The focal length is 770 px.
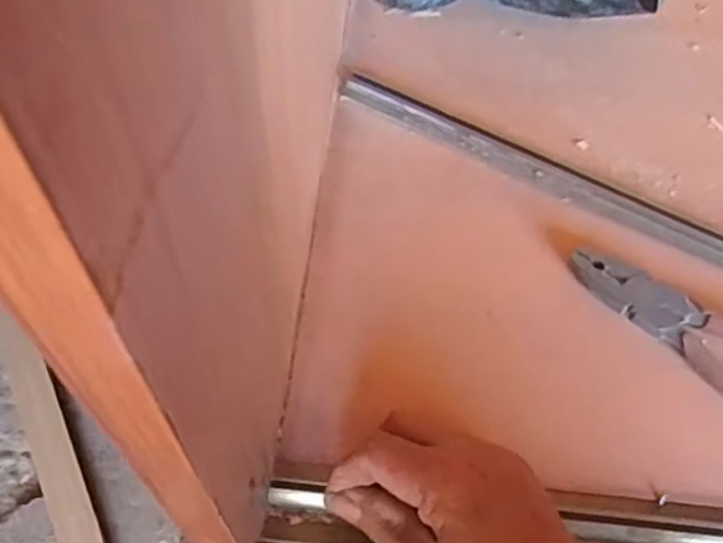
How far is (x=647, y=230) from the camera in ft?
1.647

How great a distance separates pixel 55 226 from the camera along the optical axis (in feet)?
0.425

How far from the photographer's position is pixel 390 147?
53.9 cm

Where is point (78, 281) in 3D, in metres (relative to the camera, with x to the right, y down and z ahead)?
(-0.050, 0.003, 0.142)

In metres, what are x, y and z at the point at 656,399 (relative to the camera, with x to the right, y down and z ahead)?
(0.174, 0.077, 0.440)

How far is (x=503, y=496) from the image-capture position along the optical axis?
1.115ft

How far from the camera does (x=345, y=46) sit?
59.1 cm

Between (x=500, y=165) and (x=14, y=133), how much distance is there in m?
0.444

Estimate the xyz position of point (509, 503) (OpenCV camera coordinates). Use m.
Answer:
(0.068, 0.107, 0.338)

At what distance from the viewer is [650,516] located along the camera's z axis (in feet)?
1.328

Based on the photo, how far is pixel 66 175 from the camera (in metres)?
0.131

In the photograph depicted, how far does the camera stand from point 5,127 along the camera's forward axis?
0.364 feet

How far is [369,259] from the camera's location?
494 mm

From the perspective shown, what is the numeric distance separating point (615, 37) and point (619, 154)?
0.107 meters
